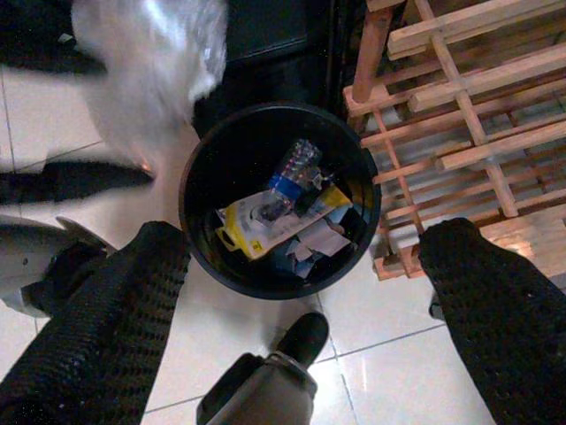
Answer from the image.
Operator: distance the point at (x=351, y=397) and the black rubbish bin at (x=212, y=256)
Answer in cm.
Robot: 35.2 centimetres
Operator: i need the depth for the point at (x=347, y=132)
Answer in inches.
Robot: 18.1 inches
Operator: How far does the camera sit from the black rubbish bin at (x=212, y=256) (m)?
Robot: 0.472 metres
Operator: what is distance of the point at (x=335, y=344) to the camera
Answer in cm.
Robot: 62.0 centimetres
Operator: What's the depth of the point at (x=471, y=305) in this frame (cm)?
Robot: 7.8 centimetres
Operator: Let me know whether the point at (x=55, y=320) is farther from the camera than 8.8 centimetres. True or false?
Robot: false
